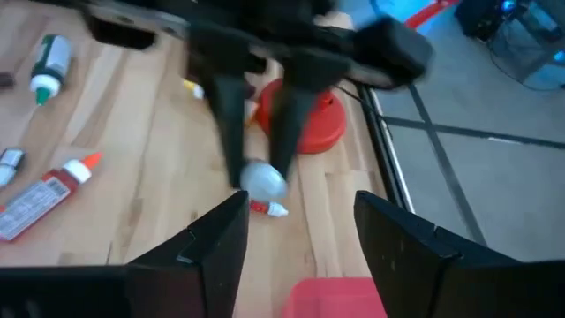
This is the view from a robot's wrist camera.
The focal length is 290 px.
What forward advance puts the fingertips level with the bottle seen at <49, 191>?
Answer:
~165 millimeters
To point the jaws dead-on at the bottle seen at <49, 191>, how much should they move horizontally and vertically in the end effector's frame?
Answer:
248 millimeters to the left, 79 millimeters down
